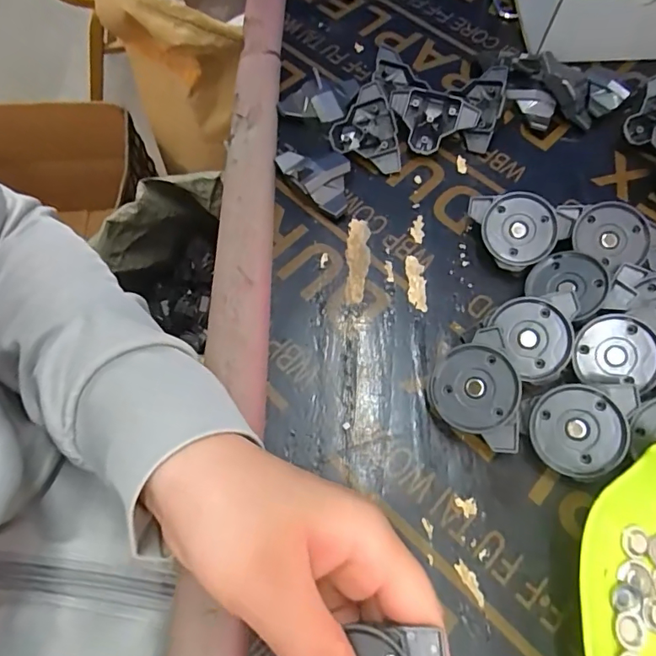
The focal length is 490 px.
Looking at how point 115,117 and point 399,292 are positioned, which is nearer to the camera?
point 399,292

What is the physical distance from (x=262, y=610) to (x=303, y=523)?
0.091ft

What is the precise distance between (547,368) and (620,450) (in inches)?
1.93

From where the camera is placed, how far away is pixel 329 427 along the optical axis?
0.253 metres

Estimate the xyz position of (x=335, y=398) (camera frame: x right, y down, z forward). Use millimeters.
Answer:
(4, 36, 258)

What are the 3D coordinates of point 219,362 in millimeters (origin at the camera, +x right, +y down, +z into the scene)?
(-55, 17, 259)

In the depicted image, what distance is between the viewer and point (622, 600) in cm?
21.0

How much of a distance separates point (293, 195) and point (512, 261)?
143 mm

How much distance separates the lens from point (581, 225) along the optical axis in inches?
10.82

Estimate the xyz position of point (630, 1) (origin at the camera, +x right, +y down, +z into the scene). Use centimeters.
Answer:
(20.3, -21.9, 30.2)

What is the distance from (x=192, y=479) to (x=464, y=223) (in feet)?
0.700

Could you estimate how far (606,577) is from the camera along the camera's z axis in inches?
8.41

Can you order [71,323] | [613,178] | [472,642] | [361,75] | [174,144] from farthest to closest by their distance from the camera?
[174,144], [361,75], [613,178], [71,323], [472,642]

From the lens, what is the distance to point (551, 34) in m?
0.338

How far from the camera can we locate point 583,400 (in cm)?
22.7

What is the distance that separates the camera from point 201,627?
21.2 centimetres

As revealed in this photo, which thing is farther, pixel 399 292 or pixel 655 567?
pixel 399 292

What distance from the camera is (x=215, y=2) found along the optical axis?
840 mm

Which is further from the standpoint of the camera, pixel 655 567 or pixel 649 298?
pixel 649 298

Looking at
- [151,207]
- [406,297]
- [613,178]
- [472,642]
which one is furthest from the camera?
[151,207]

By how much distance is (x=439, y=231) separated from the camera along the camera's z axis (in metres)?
0.300

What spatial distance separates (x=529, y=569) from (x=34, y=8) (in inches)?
69.27

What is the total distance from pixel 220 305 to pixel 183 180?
16.30 inches
